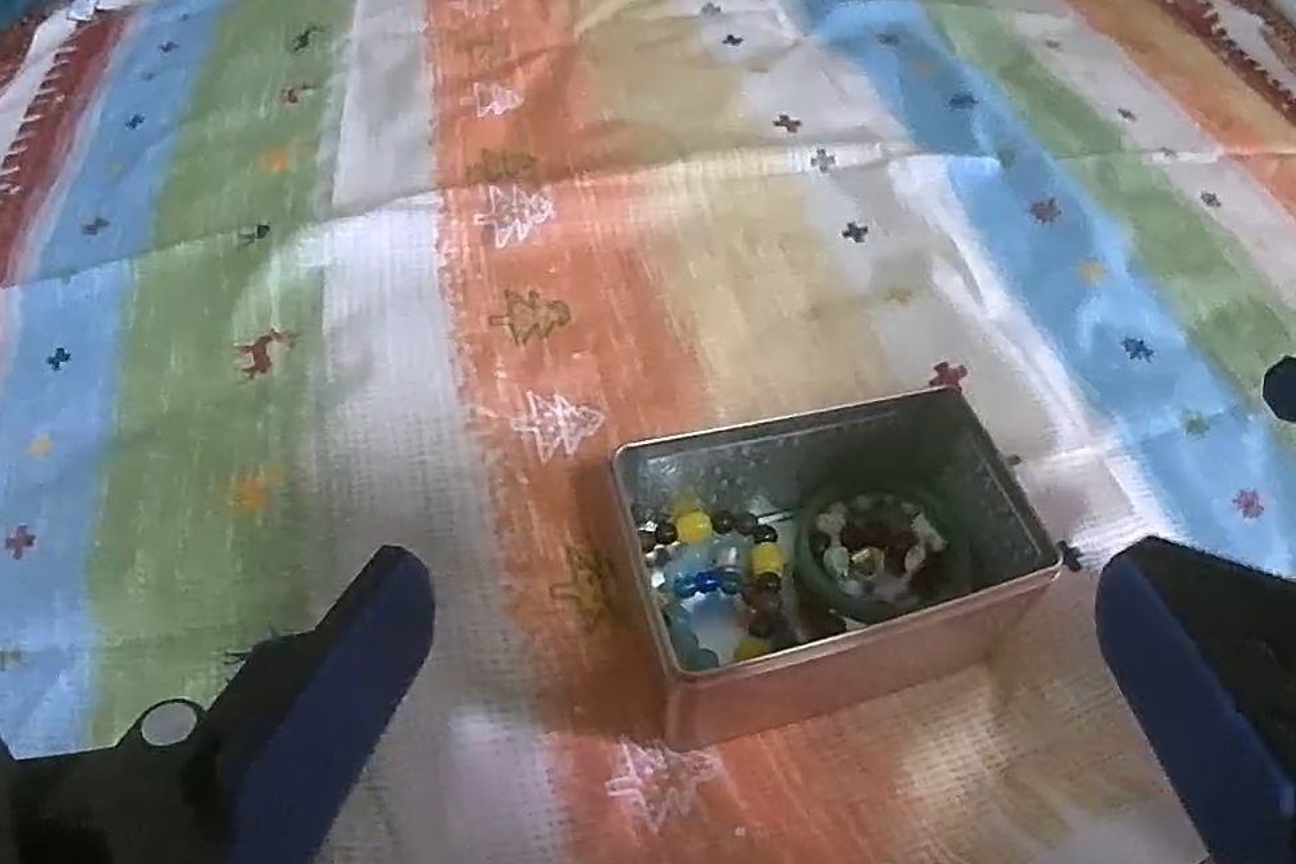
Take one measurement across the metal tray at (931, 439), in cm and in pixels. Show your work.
Real span ≈ 10.9 cm
Edge pixels: (806, 414), (873, 695)
Span in pixels = √((873 − 806)² + (695 − 414)²) = 289 px
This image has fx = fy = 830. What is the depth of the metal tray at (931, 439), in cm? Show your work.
Depth = focal length × real span ÷ span in pixels = 830 × 10.9 ÷ 289 = 31.3 cm
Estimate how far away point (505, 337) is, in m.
0.392
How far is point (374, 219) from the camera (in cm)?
40.9
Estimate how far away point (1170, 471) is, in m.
0.391
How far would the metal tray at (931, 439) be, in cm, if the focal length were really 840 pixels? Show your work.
Depth = focal length × real span ÷ span in pixels = 840 × 10.9 ÷ 289 = 31.7 cm
